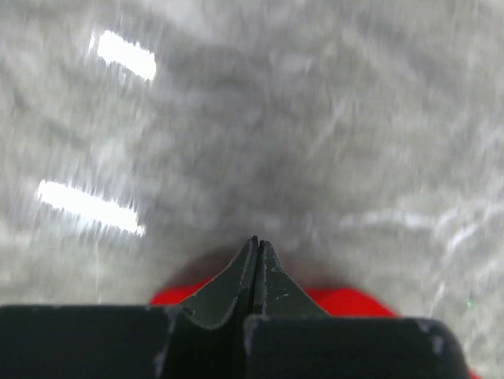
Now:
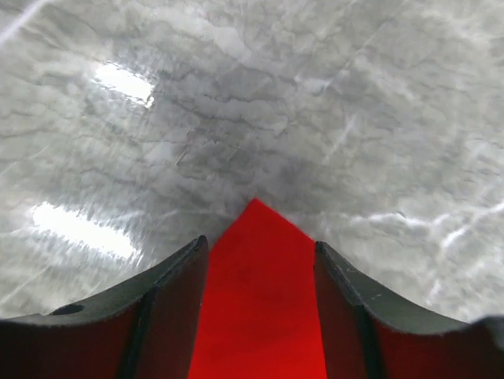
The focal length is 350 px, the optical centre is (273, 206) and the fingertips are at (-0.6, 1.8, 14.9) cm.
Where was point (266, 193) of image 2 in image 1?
[240, 194]
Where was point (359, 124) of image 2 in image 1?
[349, 111]
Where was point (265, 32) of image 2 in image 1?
[229, 2]
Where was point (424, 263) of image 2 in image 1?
[427, 266]
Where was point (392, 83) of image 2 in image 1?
[389, 59]
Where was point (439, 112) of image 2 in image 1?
[447, 94]
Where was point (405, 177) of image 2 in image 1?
[406, 172]
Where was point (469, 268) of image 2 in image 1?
[479, 270]
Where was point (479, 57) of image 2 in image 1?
[497, 24]
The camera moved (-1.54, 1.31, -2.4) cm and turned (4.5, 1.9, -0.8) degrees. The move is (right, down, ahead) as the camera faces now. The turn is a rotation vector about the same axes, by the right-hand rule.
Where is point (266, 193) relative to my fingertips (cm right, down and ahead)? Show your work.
Same point in image 1: (240, 194)
Lens distortion: small
Corrected for the turn = (240, 194) rotated by (-4.5, -1.9, 0.8) degrees = (228, 221)
Parallax in x = 228 - 266 = -38 px
Pixels from centre = 228 - 273 = -45 px
Depth = (focal length * move right - pixels from centre * move ahead) / parallax = (350 * (-1.54) - (-45) * (-2.4)) / (-38) = (-539 - 108) / (-38) = -647 / (-38) = 17.0 cm
Right of the camera = (x - centre x) * depth / focal length = (266 - 273) * 17.0 / 350 = -0.3 cm
Down from the camera = (y - centre y) * depth / focal length = (193 - 206) * 17.0 / 350 = -0.6 cm
From the fingertips = (right, down, depth) - fingertips = (-0.3, -0.6, 17.0) - (-0.6, 1.8, 14.9) = (0.3, -2.4, 2.1) cm
Between the fingers? no
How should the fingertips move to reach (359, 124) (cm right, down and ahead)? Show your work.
Same point in image 1: (349, 111)
Lens distortion: small
Corrected for the turn = (349, 111) rotated by (-4.5, -1.9, 0.8) degrees = (337, 141)
Parallax in x = 337 - 359 = -22 px
Pixels from centre = 337 - 273 = 64 px
Depth = (focal length * move right - pixels from centre * move ahead) / parallax = (350 * (-1.54) - 64 * (-2.4)) / (-22) = (-539 - (-153.6)) / (-22) = -385.4 / (-22) = 17.5 cm
Right of the camera = (x - centre x) * depth / focal length = (359 - 273) * 17.5 / 350 = 4.3 cm
Down from the camera = (y - centre y) * depth / focal length = (124 - 206) * 17.5 / 350 = -4.1 cm
From the fingertips = (right, down, depth) - fingertips = (4.3, -4.1, 17.5) - (-0.6, 1.8, 14.9) = (4.9, -5.9, 2.6) cm
Between the fingers? no
